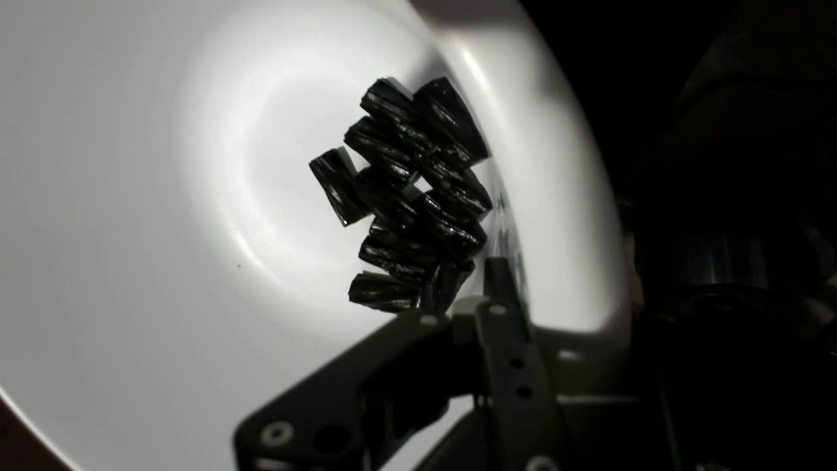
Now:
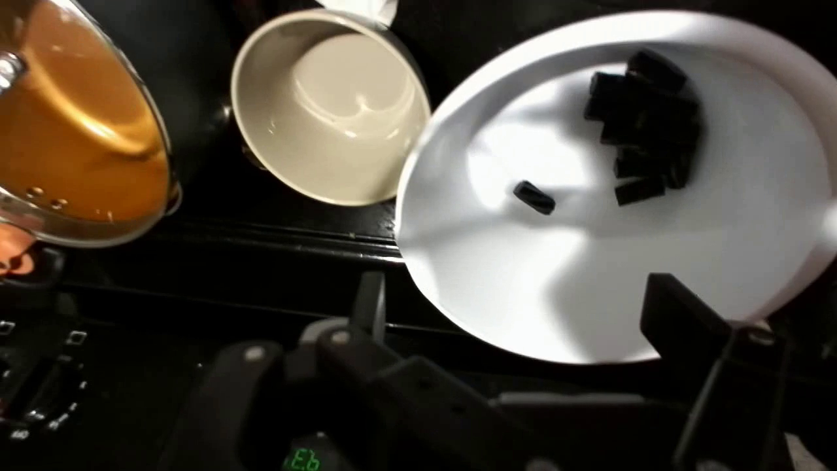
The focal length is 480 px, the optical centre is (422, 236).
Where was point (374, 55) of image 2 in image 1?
out of view
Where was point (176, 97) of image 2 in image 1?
out of view
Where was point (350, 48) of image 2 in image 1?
out of view
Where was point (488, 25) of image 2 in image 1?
out of view
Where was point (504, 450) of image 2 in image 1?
on the gripper
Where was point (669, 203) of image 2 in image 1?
hidden
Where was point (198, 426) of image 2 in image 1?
on the gripper
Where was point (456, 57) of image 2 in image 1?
out of view
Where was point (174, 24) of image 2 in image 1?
out of view
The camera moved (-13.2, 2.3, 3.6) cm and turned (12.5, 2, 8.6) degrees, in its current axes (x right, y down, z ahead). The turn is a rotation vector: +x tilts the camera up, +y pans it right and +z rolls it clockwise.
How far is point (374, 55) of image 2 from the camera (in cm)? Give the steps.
Match in image 1: out of view, so can't triangulate
Depth ≈ 40.5 cm
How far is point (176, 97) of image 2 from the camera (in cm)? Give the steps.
Match in image 1: out of view, so can't triangulate
Depth ≈ 33.0 cm
